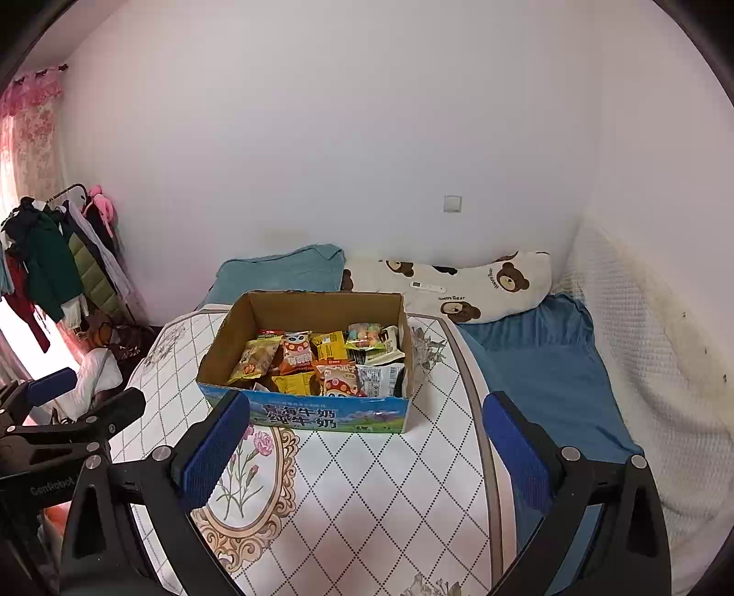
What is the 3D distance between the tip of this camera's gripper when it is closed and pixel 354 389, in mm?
350

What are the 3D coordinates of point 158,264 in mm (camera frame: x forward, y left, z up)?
(1478, 1340, 297)

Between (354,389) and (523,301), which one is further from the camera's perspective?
(523,301)

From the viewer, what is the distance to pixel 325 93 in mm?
902

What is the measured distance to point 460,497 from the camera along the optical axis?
341 mm

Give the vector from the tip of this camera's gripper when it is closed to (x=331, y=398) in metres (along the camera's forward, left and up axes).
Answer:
(0.233, 0.045, -0.080)

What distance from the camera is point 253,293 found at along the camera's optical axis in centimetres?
55.7

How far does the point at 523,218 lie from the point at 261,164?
1247 mm

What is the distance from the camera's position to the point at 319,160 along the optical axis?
43.39 inches

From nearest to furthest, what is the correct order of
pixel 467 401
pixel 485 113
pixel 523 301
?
pixel 467 401
pixel 485 113
pixel 523 301

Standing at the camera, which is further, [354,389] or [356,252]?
[356,252]

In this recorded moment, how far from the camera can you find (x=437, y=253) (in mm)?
1325

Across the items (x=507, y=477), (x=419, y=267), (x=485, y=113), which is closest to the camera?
(x=507, y=477)

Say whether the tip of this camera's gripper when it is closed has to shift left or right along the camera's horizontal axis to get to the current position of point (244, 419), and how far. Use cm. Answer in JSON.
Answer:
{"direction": "left", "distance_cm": 5.0}

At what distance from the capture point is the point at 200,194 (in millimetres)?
1201

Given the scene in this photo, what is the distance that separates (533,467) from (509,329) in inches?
45.61

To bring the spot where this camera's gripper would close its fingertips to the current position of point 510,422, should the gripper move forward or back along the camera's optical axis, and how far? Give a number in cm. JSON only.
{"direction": "back", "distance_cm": 4.5}

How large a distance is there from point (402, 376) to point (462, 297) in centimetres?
80.1

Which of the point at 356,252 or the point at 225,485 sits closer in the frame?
the point at 225,485

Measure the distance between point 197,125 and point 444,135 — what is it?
1137 mm

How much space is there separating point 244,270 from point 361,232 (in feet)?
2.067

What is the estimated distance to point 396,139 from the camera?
102.1cm

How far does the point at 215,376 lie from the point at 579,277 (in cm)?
147.7

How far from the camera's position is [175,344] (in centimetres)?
58.1

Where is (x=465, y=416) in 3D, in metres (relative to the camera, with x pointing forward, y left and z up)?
(0.436, -0.169, -0.179)

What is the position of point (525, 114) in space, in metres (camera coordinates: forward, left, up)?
(0.847, -0.679, 0.833)

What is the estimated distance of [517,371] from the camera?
90.9cm
